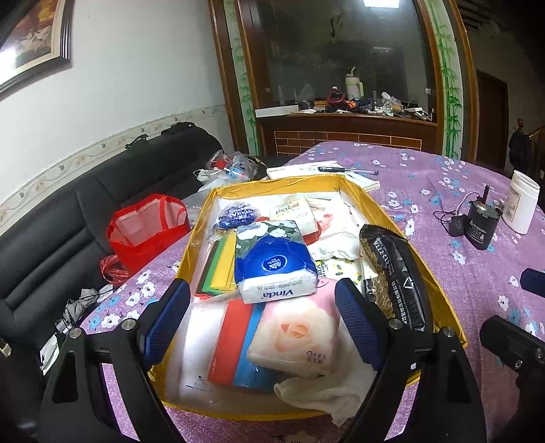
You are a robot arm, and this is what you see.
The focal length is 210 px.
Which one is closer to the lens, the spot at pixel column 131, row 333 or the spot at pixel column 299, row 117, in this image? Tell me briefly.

It looks like the spot at pixel column 131, row 333 is nearer.

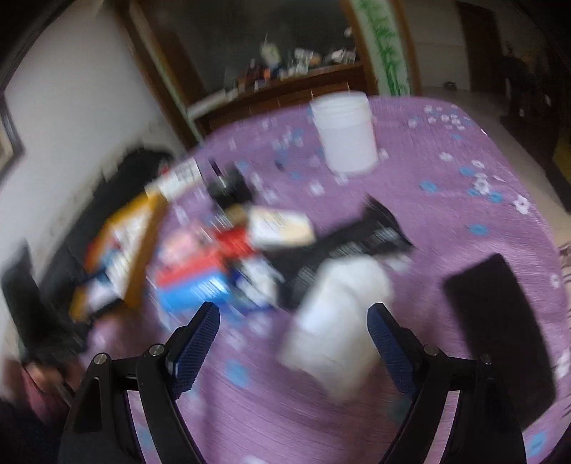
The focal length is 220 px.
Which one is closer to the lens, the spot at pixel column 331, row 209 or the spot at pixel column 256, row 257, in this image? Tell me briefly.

It looks like the spot at pixel column 256, row 257 is nearer.

